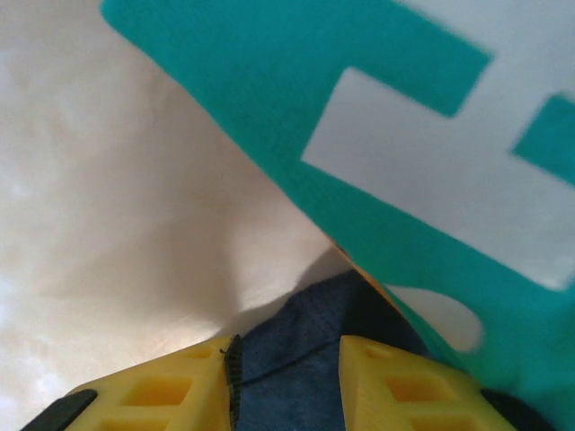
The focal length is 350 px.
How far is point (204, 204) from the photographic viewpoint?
0.284 ft

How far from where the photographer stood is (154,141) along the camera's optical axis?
81 mm

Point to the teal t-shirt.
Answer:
[269,90]

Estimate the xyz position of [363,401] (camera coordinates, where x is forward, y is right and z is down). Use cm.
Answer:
(6.6, 1.4, 3.4)

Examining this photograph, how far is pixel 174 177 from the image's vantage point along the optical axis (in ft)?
0.275

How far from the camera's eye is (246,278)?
0.309 ft

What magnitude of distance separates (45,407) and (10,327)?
29 mm

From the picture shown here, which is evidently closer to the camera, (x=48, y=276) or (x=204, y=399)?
(x=204, y=399)

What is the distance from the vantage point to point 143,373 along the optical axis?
70 mm

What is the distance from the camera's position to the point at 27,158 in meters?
0.080

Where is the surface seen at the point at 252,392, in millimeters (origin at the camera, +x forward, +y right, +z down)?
(105, -10, 52)

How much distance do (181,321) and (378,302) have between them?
55 millimetres

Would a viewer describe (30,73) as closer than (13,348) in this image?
Yes

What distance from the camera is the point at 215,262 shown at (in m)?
0.092

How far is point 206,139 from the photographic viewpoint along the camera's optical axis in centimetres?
8.1

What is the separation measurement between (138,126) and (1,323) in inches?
2.68

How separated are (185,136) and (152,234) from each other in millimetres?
26
